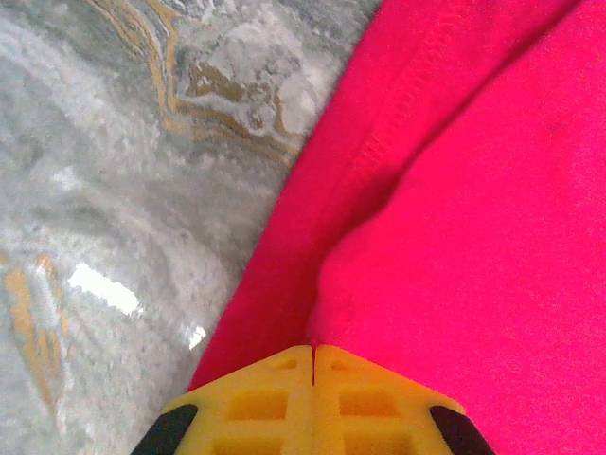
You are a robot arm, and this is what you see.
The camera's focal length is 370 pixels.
| the point at column 447, row 286 distance from lens (centimetres) | 12 |
| the point at column 24, row 434 compared to the point at column 102, row 20, nearer | point at column 102, row 20 |
| measured depth of the point at column 51, row 279 (centimetres) | 10 |
